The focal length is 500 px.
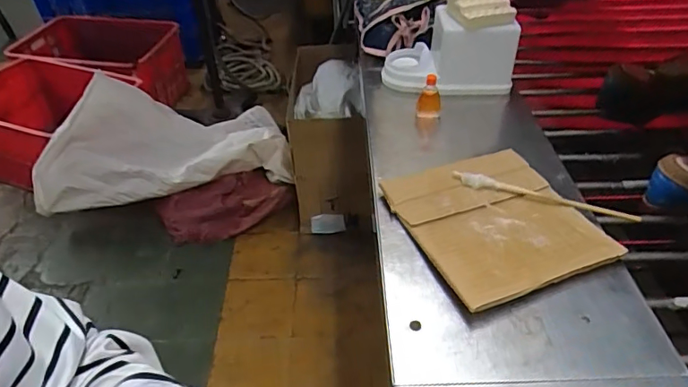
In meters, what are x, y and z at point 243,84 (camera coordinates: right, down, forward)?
(-0.464, -0.501, 2.317)

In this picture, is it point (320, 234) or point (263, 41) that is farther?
point (263, 41)

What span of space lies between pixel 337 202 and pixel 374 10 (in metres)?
0.771

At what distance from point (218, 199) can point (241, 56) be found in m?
1.157

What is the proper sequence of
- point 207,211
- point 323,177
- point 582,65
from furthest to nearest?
point 207,211 → point 323,177 → point 582,65

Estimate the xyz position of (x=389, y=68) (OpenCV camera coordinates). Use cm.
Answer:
(7.2, -19.8, 79.9)

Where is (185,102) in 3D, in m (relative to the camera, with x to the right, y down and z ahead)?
(-0.752, -0.433, 2.393)

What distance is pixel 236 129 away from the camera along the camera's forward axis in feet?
6.187

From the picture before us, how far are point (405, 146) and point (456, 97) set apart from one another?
149 millimetres

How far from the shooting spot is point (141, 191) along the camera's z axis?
163.0 cm

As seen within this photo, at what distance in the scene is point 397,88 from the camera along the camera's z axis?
0.783 meters

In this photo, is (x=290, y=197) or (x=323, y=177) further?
(x=290, y=197)

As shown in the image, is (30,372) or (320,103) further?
(320,103)

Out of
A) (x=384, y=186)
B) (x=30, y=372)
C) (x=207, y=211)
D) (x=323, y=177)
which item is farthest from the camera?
(x=207, y=211)

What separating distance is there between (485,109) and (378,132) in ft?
0.635

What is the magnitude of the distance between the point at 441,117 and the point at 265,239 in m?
1.038

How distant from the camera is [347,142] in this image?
139.4 cm

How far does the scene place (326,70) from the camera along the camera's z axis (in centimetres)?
153.3

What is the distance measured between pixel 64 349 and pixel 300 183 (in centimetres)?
128.7

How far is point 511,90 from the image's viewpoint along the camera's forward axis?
0.765 m

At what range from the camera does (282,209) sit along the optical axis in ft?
5.597

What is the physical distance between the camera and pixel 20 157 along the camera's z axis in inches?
62.43

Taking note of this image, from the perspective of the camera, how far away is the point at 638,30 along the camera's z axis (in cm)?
112.2
